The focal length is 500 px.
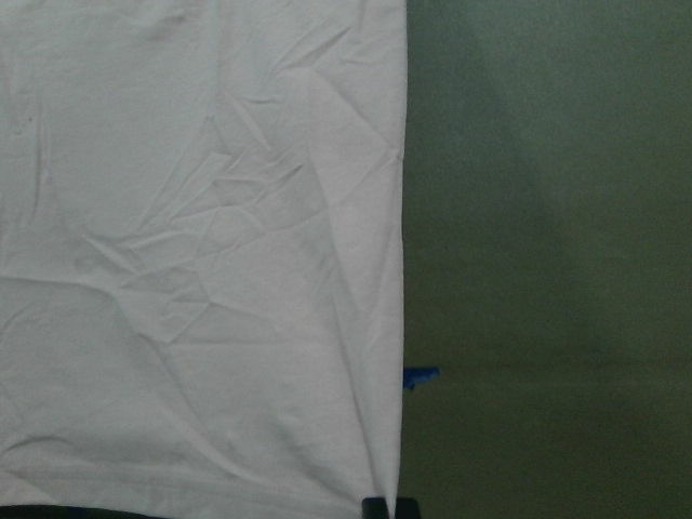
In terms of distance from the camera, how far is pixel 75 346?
28.8cm

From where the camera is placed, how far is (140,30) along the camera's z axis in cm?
30.6

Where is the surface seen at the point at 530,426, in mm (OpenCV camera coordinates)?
(89, 82, 244)

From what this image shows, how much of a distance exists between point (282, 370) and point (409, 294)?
0.07 meters

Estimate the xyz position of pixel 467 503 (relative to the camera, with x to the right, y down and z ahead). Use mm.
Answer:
(59, 121, 247)

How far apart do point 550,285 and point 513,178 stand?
57mm

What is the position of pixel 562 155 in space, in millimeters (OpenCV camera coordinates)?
(108, -52, 251)

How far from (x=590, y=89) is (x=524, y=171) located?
5.2cm

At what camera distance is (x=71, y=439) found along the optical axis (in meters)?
0.27

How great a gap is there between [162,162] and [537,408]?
244 mm

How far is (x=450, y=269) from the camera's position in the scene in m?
0.26

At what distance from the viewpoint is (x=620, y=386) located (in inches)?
9.34

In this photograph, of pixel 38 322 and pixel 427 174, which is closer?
pixel 427 174

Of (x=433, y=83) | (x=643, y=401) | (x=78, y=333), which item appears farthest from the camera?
(x=78, y=333)

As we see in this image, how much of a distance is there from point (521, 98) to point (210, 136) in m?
0.17

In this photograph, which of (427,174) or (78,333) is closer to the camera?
(427,174)

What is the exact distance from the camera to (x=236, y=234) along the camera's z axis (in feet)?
0.90

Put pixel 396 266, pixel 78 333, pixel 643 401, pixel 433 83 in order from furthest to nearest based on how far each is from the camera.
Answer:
pixel 78 333, pixel 433 83, pixel 643 401, pixel 396 266

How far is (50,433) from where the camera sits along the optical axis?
27.3 centimetres

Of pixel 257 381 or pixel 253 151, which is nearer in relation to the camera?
pixel 257 381

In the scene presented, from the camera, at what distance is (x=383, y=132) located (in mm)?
251

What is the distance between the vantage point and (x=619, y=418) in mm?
236

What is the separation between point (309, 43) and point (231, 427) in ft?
0.67
